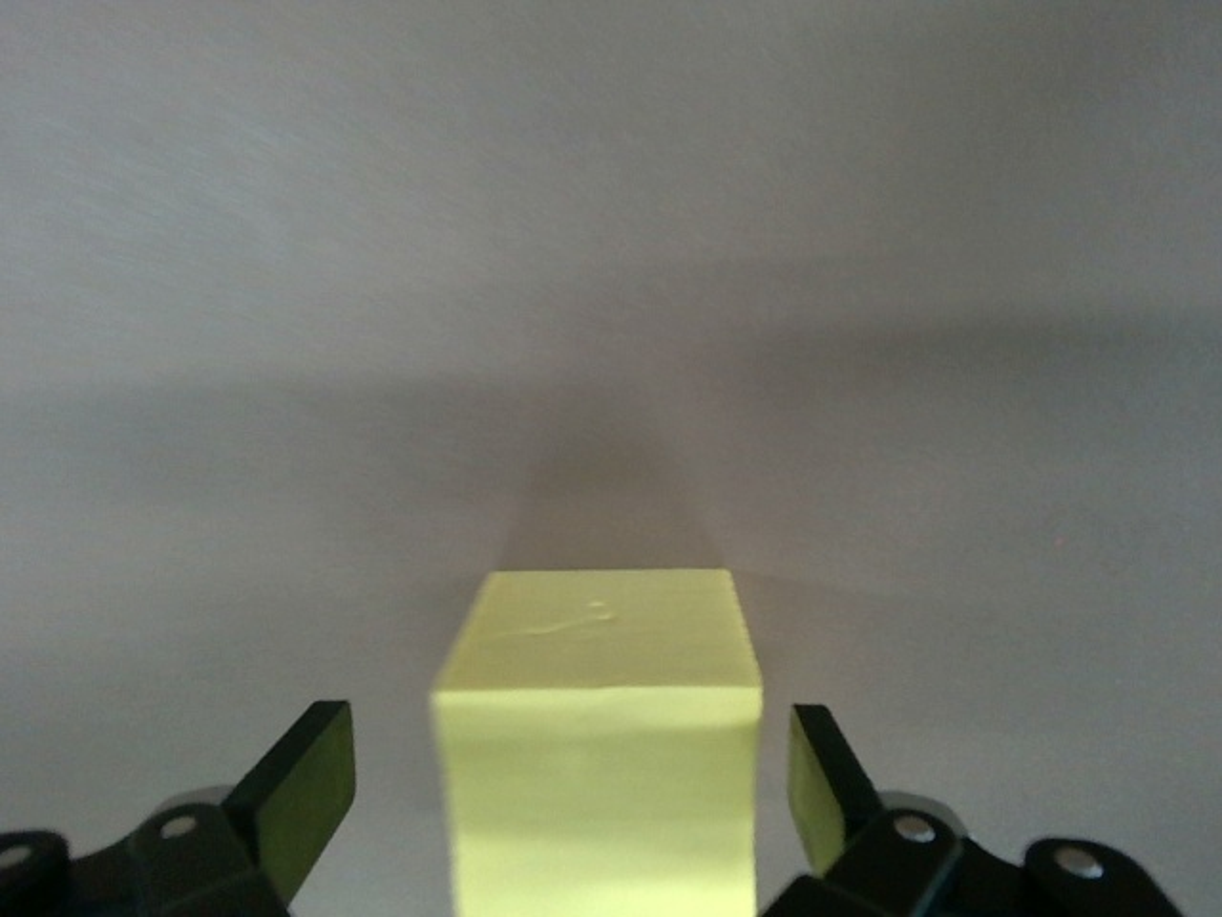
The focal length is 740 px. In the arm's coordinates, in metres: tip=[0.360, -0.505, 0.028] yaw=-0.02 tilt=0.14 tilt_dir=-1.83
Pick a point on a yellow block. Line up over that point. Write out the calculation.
Yellow block: pixel (598, 736)
Going straight down, the gripper lands at: (570, 746)
Offset right in the picture: about 0.008 m
Offset up in the picture: about 0.020 m
Picture right, in the arm's axes = (cos(yaw), sin(yaw)) = (cos(-0.02), sin(-0.02)) = (1.000, -0.020)
Picture up, in the arm's axes = (-sin(yaw), cos(yaw)) = (0.020, 1.000)
Move = offset right * picture right + offset up * picture up = 0.008 * (1.000, -0.020) + 0.020 * (0.020, 1.000) = (0.008, 0.020) m
Goal = tip + move = (0.360, -0.505) + (0.008, 0.020) = (0.368, -0.485) m
Distance to move = sqrt(0.008^2 + 0.020^2) = 0.022 m
Lined up before the move (within 0.02 m)? 0.022 >= 0.02, so no
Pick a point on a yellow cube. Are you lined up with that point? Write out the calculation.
Yellow cube: pixel (598, 671)
Going straight down, the gripper lands at: (570, 746)
Offset right in the picture: about 0.007 m
Offset up in the picture: about 0.029 m
Picture right, in the arm's axes = (cos(yaw), sin(yaw)) = (cos(-0.02), sin(-0.02)) = (1.000, -0.020)
Picture up, in the arm's axes = (-sin(yaw), cos(yaw)) = (0.020, 1.000)
Move = offset right * picture right + offset up * picture up = 0.007 * (1.000, -0.020) + 0.029 * (0.020, 1.000) = (0.008, 0.029) m
Goal = tip + move = (0.360, -0.505) + (0.008, 0.029) = (0.368, -0.476) m
Distance to move = sqrt(0.008^2 + 0.029^2) = 0.030 m
Lined up (within 0.02 m)? 0.030 >= 0.02, so no
